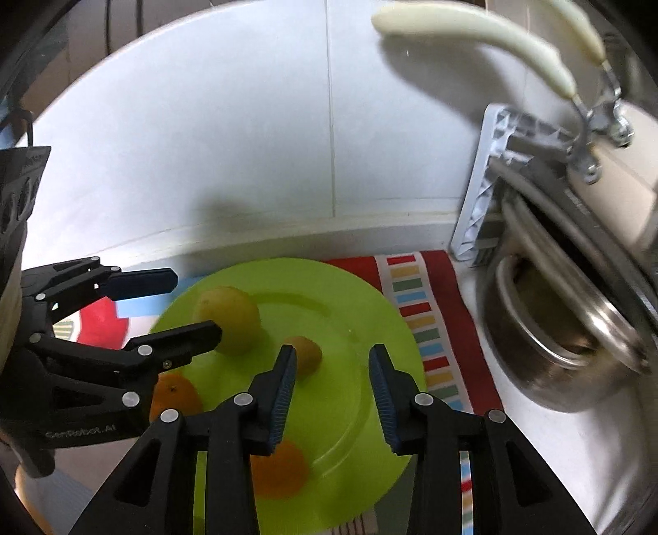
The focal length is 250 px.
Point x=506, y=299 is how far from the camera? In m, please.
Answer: 0.099
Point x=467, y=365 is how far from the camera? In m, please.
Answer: 0.172
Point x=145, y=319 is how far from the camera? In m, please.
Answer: 0.207
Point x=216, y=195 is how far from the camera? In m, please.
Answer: 0.193
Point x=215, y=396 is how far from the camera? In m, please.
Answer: 0.158
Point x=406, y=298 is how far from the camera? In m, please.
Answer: 0.210
